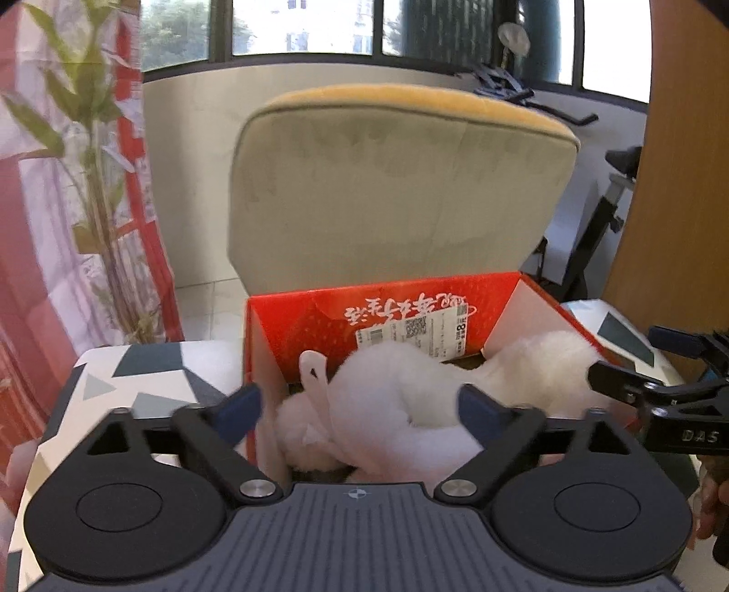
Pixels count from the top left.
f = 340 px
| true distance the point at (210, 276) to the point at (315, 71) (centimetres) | 100.5 |
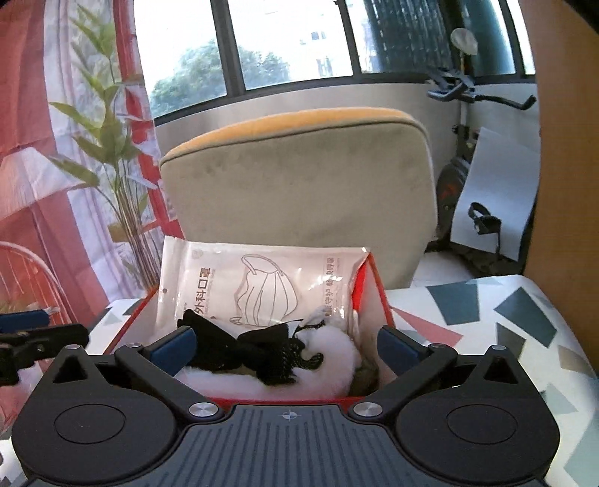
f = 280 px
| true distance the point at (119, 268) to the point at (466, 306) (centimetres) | 83.0 |
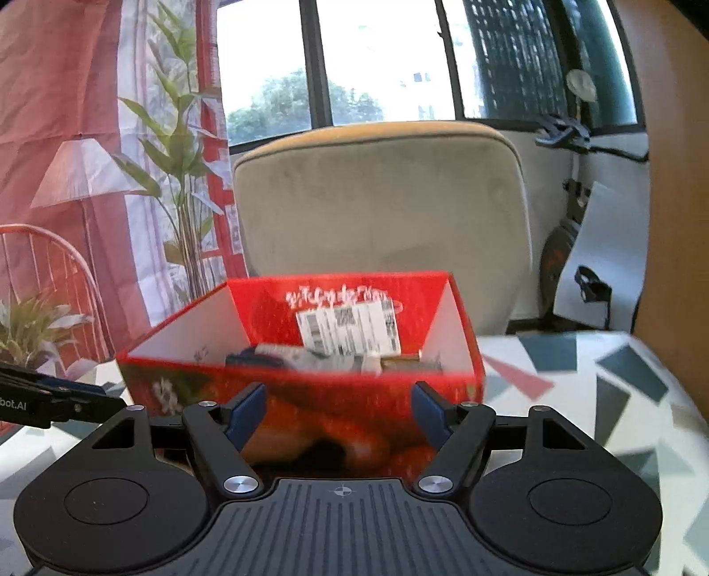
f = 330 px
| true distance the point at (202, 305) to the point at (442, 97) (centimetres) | 184.3 |
